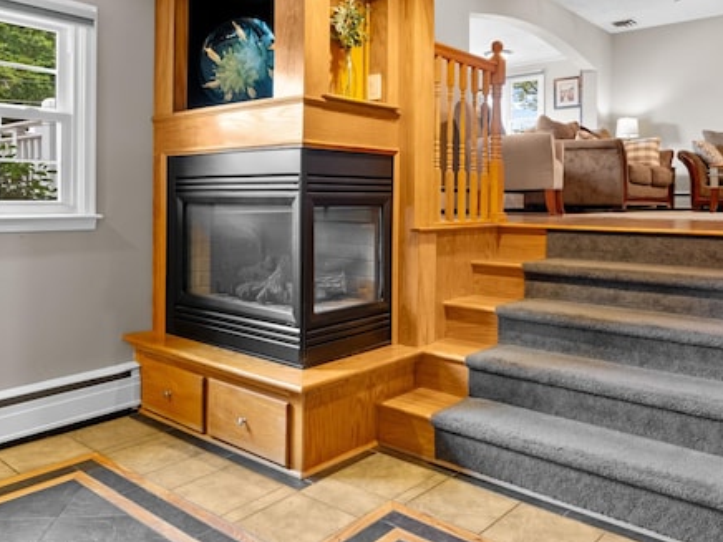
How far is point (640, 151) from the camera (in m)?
6.773
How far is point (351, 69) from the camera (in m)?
2.994
